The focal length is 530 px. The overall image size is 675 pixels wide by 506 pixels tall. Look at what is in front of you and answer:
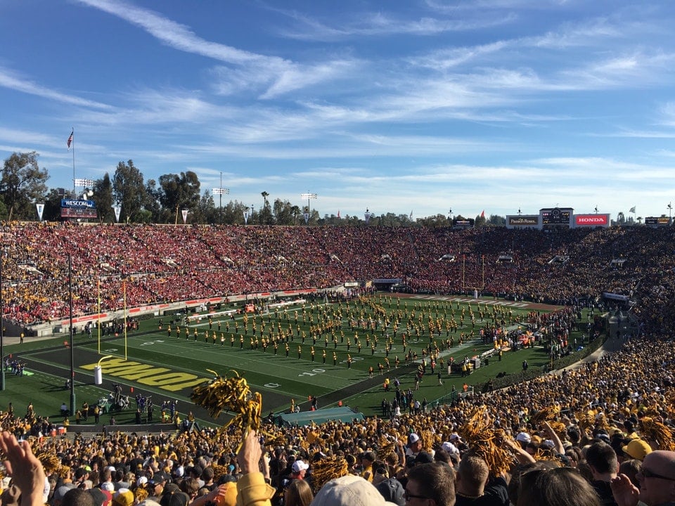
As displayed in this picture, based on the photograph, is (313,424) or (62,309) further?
(62,309)

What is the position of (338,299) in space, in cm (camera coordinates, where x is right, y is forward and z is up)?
(11, 5600, -491)

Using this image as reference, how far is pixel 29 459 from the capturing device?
287cm

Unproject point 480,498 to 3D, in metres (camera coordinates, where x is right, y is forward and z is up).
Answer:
(0.99, 3.68, -1.69)

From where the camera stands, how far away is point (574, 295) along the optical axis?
54562 mm

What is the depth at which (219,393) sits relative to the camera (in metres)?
4.91

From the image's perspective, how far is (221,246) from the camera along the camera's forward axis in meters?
69.1

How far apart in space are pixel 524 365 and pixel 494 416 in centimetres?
1569

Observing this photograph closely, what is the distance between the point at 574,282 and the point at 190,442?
5299 centimetres

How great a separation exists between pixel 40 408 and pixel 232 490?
23.7m

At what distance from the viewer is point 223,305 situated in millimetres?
52844

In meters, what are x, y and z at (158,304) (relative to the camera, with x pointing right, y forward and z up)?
(-16.46, 49.09, -4.75)

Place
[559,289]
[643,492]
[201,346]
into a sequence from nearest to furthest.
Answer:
[643,492] < [201,346] < [559,289]

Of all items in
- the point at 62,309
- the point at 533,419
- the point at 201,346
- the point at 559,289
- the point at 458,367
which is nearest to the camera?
the point at 533,419

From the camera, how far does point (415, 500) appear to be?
9.80 feet

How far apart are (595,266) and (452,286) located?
16.6 metres

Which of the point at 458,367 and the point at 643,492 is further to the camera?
the point at 458,367

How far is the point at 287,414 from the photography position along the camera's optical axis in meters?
21.3

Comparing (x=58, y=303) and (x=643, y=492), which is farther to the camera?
(x=58, y=303)

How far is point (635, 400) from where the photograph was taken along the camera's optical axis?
1530cm

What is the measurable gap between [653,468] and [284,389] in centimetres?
2419

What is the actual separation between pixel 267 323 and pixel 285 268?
80.9 feet

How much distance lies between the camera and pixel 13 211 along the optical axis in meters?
77.3
